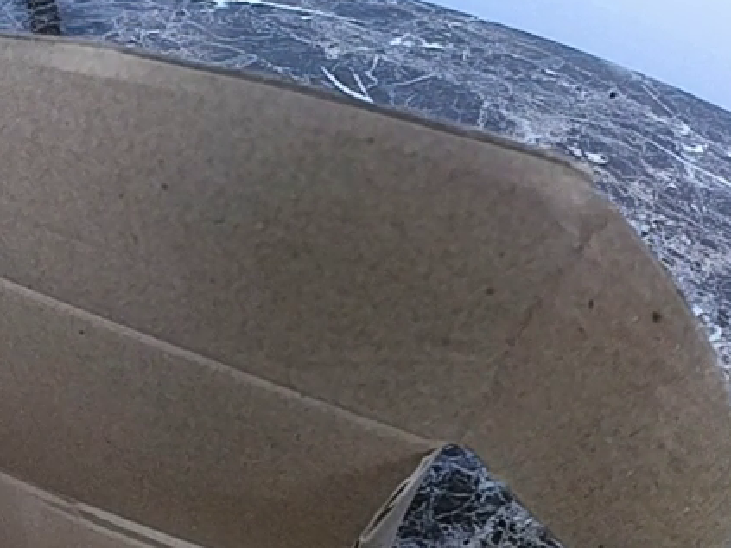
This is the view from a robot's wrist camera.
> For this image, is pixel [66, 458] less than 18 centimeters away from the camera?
Yes
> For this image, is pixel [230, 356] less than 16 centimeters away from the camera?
Yes
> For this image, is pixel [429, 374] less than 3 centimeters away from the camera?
No
